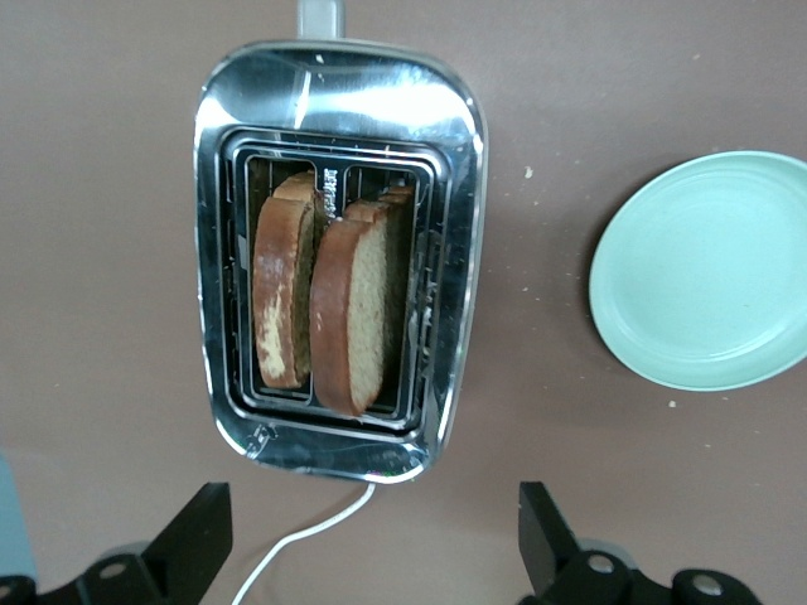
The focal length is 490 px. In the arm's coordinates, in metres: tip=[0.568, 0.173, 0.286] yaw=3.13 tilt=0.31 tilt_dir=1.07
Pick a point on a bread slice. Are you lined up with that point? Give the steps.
Bread slice: at (286, 221)
Where the gripper would land: (419, 347)
Error right in the picture ≈ -0.055 m
Error up in the picture ≈ 0.076 m
Picture right, in the arm's axes = (cos(yaw), sin(yaw)) = (cos(3.13), sin(3.13)) = (-1.000, 0.012)
Picture up, in the arm's axes = (-sin(yaw), cos(yaw)) = (-0.012, -1.000)
Move = error right × picture right + error up × picture up = -0.055 × (-1.000, 0.012) + 0.076 × (-0.012, -1.000) = (0.054, -0.077) m
Target = tip + move = (0.568, 0.173) + (0.054, -0.077) = (0.622, 0.096) m
Distance to move = √(0.054² + (-0.077)²) = 0.094 m
Lined up (within 0.02 m)? 0.094 ≥ 0.02, so no
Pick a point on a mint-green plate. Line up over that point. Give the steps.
Mint-green plate: at (699, 284)
Where the gripper would land: (419, 347)
Error right in the picture ≈ 0.215 m
Error up in the picture ≈ -0.013 m (as if seen from straight overhead; perspective puts the point's pixel above the landing spot)
Picture right, in the arm's axes = (cos(yaw), sin(yaw)) = (cos(3.13), sin(3.13)) = (-1.000, 0.012)
Picture up, in the arm's axes = (-sin(yaw), cos(yaw)) = (-0.012, -1.000)
Move = error right × picture right + error up × picture up = 0.215 × (-1.000, 0.012) + (-0.013) × (-0.012, -1.000) = (-0.215, 0.016) m
Target = tip + move = (0.568, 0.173) + (-0.215, 0.016) = (0.353, 0.189) m
Distance to move = √((-0.215)² + 0.016²) = 0.216 m
Lined up before moving (within 0.02 m)? 0.216 ≥ 0.02, so no
